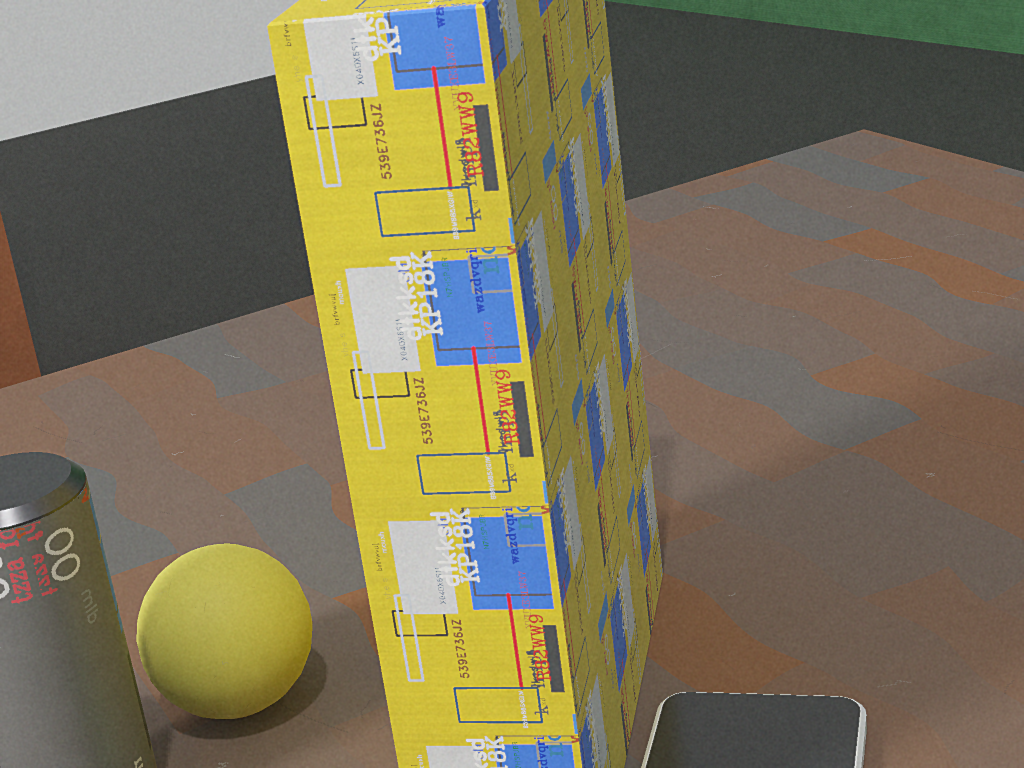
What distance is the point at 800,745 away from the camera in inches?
24.26

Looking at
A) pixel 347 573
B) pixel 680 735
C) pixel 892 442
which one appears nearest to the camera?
pixel 680 735

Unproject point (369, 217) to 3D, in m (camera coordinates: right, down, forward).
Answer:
(-0.039, -0.045, 0.486)

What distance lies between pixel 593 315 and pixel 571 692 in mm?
133

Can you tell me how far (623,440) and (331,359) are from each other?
0.179 metres

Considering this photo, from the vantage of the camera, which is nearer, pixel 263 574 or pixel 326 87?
pixel 326 87

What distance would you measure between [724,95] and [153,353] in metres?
3.534

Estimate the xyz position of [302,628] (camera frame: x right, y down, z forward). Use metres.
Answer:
(-0.079, 0.092, 0.674)

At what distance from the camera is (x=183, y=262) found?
3755 mm

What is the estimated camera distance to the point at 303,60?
471 mm

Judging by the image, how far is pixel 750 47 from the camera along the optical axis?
15.973 ft

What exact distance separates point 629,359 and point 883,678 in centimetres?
15.2

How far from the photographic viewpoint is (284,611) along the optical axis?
2.187 feet

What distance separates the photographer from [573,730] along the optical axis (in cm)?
54.4

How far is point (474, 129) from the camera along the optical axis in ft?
1.543

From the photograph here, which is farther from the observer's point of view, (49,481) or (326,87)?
(49,481)

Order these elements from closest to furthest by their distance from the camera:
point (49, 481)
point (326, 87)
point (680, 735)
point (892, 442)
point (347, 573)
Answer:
1. point (326, 87)
2. point (49, 481)
3. point (680, 735)
4. point (347, 573)
5. point (892, 442)

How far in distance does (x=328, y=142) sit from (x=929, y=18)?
14.494 feet

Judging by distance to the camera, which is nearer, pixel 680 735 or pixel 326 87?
pixel 326 87

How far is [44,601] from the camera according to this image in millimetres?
584

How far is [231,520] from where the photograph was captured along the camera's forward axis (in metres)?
0.847

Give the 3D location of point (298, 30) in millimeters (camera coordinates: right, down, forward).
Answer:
(-56, -93, 468)

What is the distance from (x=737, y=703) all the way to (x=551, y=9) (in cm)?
25.9
